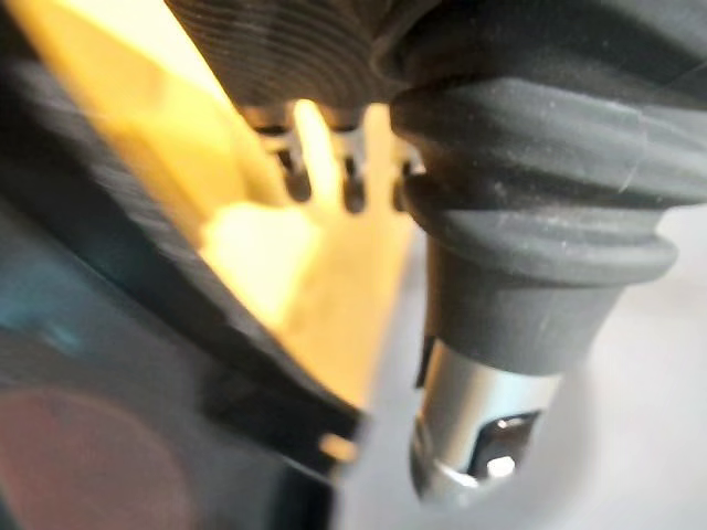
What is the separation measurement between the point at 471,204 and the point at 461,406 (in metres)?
0.057

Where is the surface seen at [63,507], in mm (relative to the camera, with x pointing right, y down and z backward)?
(-121, 94, -134)

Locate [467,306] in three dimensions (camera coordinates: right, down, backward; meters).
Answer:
(0.022, 0.007, -0.071)

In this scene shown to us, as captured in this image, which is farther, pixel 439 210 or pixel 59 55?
pixel 59 55

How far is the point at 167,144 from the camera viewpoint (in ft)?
0.577

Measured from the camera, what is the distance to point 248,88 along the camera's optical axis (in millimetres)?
118

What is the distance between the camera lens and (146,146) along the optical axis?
16.7cm

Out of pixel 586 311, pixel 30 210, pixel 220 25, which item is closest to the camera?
pixel 586 311

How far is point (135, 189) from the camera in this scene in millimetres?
155

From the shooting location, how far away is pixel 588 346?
0.073m

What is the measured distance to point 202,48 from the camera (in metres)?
0.103

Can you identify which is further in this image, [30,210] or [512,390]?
[30,210]

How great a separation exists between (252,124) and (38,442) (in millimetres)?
153

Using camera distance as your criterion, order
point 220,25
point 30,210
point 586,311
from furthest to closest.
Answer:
point 30,210 > point 220,25 > point 586,311

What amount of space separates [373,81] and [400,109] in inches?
1.68

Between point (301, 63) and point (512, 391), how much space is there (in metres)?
0.104

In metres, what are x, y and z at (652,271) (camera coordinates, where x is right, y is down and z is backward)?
(0.052, -0.001, -0.061)

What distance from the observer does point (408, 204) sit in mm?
73

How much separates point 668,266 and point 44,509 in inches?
8.44

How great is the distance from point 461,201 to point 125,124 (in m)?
0.173

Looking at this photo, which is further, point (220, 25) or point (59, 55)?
point (59, 55)

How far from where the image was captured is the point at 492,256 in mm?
61

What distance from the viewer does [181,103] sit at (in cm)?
18.2
